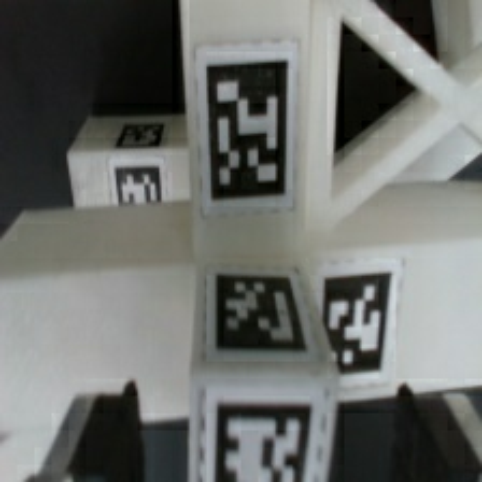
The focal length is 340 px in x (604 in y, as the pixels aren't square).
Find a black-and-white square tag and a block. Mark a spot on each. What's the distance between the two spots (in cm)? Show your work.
Black-and-white square tag: at (246, 93), depth ≈ 8.6 cm
Block: at (263, 379), depth ≈ 7.1 cm
Gap across the image ≈ 3.7 cm
Depth gap = 8.6 − 7.1 = 1.5 cm
Total distance = √(gap across the image² + depth gap²) = √(3.7² + 1.5²) = 4.0 cm
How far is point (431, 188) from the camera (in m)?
0.12
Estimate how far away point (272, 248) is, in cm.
9.7
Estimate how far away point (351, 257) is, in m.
0.10
